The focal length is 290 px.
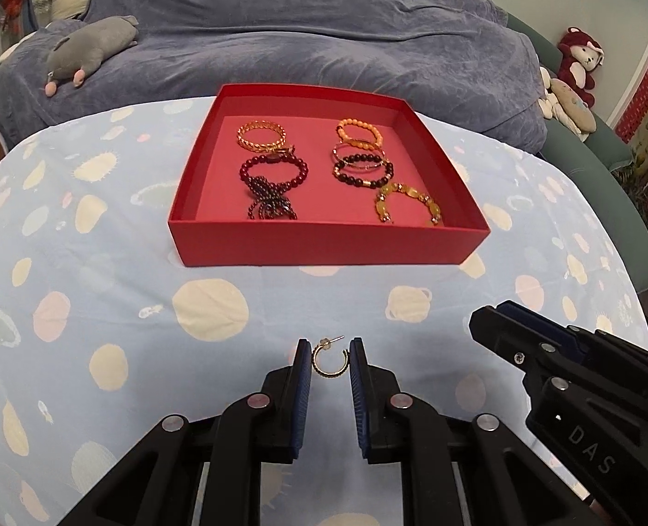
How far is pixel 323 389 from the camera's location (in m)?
0.167

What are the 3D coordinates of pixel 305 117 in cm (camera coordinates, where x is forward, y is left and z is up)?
(34.2, 2.5, 19.4)

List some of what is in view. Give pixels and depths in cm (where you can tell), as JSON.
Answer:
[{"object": "hoop earring", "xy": [328, 363]}, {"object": "counter", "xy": [97, 296], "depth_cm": 16.7}]

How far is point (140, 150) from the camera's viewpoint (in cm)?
27.0

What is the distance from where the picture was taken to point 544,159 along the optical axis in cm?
87.3

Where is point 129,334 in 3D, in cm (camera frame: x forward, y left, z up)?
(15.9, 13.5, -4.8)

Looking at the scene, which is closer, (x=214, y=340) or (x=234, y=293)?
(x=214, y=340)

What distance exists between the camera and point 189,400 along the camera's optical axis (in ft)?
0.480

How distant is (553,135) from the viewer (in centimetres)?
88.4

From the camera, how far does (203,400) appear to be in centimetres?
14.9

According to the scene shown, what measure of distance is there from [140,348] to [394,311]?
0.185m

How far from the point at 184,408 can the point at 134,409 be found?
0.037m

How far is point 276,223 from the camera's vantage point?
17.1 centimetres

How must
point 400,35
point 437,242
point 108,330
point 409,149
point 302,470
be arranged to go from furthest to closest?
point 400,35 → point 409,149 → point 437,242 → point 108,330 → point 302,470

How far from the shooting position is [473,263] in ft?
0.818

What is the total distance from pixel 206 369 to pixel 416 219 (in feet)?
0.733

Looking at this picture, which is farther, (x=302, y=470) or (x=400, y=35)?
(x=400, y=35)

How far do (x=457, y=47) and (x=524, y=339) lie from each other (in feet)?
4.323
